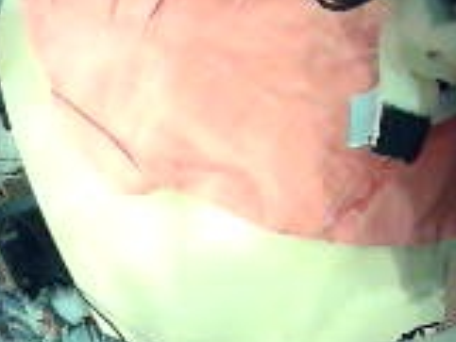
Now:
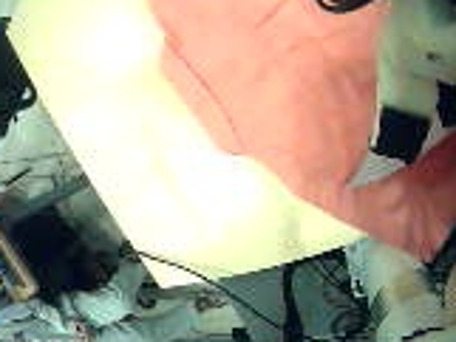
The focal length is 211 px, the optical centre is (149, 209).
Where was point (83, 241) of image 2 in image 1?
hidden
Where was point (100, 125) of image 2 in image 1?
[45, 162]
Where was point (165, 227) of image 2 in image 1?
[100, 285]
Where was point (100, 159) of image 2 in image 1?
[47, 196]
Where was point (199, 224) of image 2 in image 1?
[128, 298]
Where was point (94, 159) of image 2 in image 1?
[43, 194]
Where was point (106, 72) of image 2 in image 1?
[47, 103]
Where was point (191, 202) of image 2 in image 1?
[119, 273]
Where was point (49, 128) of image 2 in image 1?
hidden
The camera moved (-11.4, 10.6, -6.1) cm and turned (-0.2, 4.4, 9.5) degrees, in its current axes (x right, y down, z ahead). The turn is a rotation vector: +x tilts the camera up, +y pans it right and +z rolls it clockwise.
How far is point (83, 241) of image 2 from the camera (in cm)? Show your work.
In image 1: hidden, so can't triangulate
Depth ≈ 197.1 cm
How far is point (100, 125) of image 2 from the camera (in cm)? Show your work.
In image 1: (45, 162)
Lens distortion: too large to triangulate
Depth ≈ 36.4 cm
